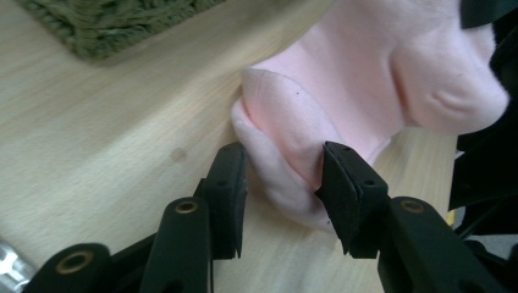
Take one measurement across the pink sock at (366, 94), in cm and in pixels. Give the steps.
Physical size ≈ 9.5 cm
Edge pixels: (256, 168), (463, 30)
Size in the image = sqrt((463 - 256)^2 + (168 - 30)^2) = 249 px
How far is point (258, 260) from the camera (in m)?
0.105
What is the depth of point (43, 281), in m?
0.048
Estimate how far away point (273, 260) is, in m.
0.108
